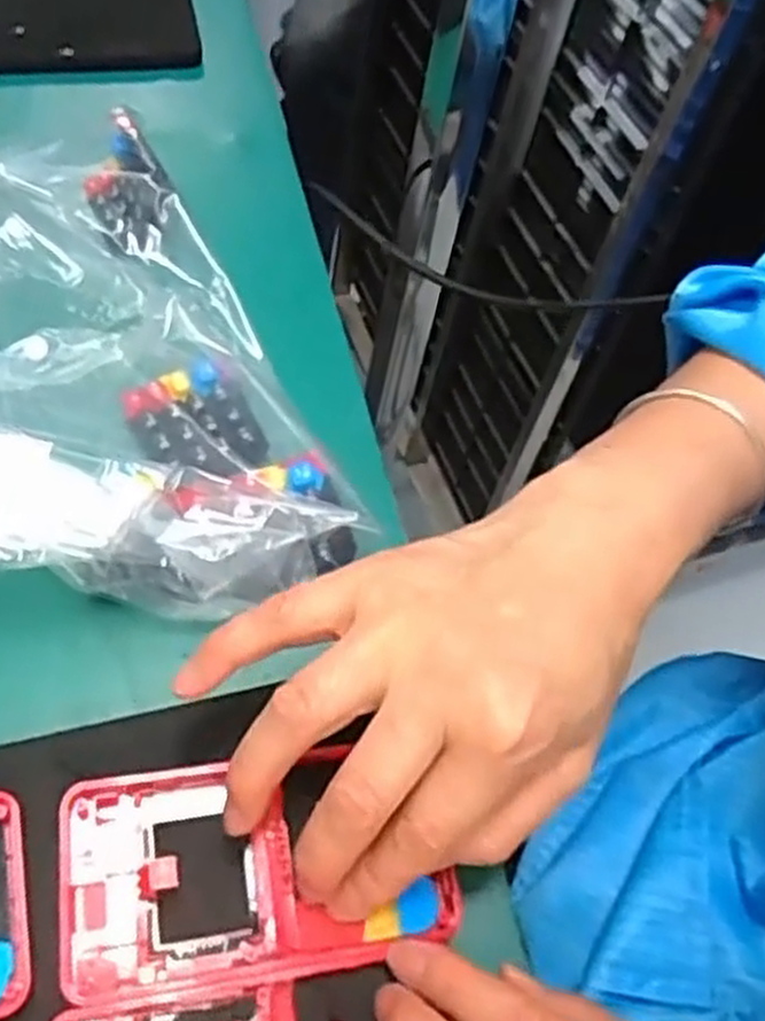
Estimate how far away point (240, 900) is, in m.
0.282
